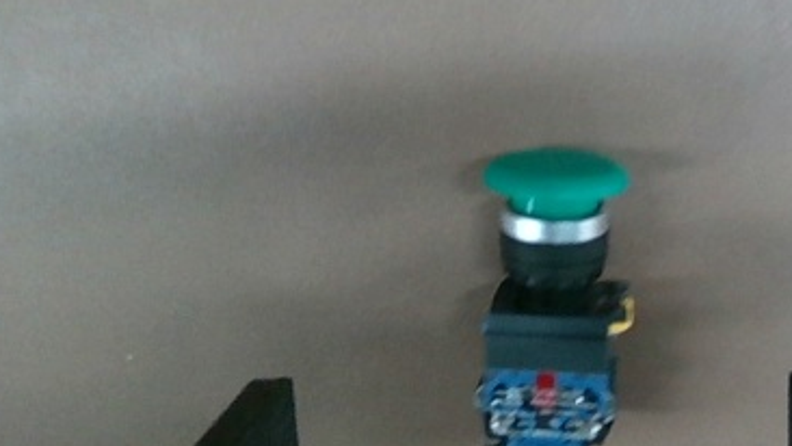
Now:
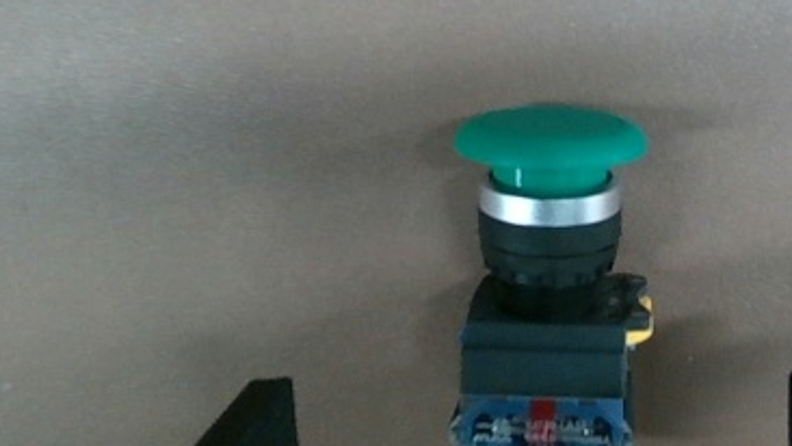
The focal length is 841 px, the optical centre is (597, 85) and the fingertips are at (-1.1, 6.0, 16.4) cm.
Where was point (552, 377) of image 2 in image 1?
[554, 357]
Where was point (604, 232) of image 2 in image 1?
[595, 247]
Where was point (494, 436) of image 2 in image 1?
[508, 401]
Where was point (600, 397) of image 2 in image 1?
[590, 372]
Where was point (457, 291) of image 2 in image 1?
[482, 289]
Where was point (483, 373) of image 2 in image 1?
[501, 353]
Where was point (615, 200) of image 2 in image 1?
[604, 222]
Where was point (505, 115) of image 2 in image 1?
[518, 157]
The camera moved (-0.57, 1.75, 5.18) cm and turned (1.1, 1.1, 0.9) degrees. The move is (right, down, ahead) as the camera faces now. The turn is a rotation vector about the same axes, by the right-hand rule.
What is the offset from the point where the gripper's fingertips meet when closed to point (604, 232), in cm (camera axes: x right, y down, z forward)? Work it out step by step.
Same point in image 1: (595, 247)
Lens distortion: small
With the camera's turn undone = (595, 247) rotated by (-1.1, -1.1, -0.9) degrees = (581, 264)
Parallax in y = 264 - 232 = 32 px
Pixels from centre = 264 - 85 = 179 px
Depth = (focal length · move down - pixels from centre · move ahead) / parallax = (841 · 1.75 - 179 · 5.18) / 32 = (1471.75 - 927.22) / 32 = 544.53 / 32 = 17.0 cm
Right of the camera = (x - centre x) · depth / focal length = (604 - 597) · 17.0 / 841 = 0.1 cm
Down from the camera = (y - centre y) · depth / focal length = (232 - 85) · 17.0 / 841 = 3.0 cm
From the fingertips = (right, down, depth) - fingertips = (0.1, 3.0, 17.0) - (-1.1, 6.0, 16.4) = (1.2, -3.0, 0.6) cm
Between the fingers? no
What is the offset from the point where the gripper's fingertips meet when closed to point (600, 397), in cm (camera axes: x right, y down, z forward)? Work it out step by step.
Same point in image 1: (590, 372)
Lens distortion: small
With the camera's turn undone = (590, 372) rotated by (-1.1, -1.1, -0.9) degrees = (578, 390)
Parallax in x = 578 - 600 = -22 px
Pixels from centre = 578 - 597 = -19 px
Depth = (focal length · move right - pixels from centre · move ahead) / parallax = (841 · (-0.57) - (-19) · 5.18) / (-22) = (-479.37 - (-98.42)) / (-22) = -380.95 / (-22) = 17.3 cm
Right of the camera = (x - centre x) · depth / focal length = (600 - 597) · 17.3 / 841 = 0.1 cm
Down from the camera = (y - centre y) · depth / focal length = (397 - 85) · 17.3 / 841 = 6.4 cm
From the fingertips = (right, down, depth) - fingertips = (0.1, 6.4, 17.3) - (-1.1, 6.0, 16.4) = (1.2, 0.4, 0.9) cm
Between the fingers? maybe
